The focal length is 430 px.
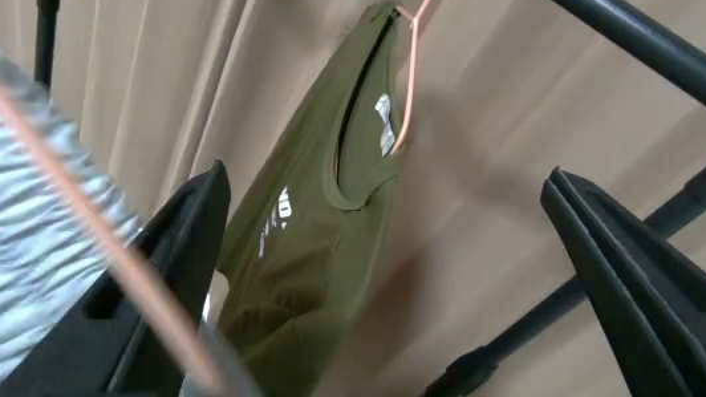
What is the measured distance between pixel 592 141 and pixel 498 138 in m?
0.100

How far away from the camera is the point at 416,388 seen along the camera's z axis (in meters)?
0.804

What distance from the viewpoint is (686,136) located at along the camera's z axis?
1.352 ft

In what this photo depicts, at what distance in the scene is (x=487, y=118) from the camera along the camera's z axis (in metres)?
0.508

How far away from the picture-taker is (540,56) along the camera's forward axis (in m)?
0.450

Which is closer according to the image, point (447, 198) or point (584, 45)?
point (584, 45)

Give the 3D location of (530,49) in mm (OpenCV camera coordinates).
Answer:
(186, -156, 451)

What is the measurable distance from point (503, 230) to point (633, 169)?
0.544 ft

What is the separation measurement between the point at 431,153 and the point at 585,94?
18.9 cm

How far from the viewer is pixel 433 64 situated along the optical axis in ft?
1.663

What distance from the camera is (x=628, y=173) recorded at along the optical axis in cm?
45.5

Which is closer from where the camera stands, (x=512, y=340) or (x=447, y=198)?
(x=512, y=340)

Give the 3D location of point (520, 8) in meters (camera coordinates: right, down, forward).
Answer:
(0.171, -0.193, 0.438)

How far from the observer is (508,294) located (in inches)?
23.55

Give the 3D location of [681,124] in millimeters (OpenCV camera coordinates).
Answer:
(316, -72, 409)

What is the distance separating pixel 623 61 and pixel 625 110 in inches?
1.91

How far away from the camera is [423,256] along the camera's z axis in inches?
25.60

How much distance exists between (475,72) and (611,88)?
0.452 feet

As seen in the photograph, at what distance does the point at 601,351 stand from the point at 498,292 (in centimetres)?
15.2

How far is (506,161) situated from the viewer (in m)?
0.521

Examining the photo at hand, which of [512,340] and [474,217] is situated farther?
[474,217]
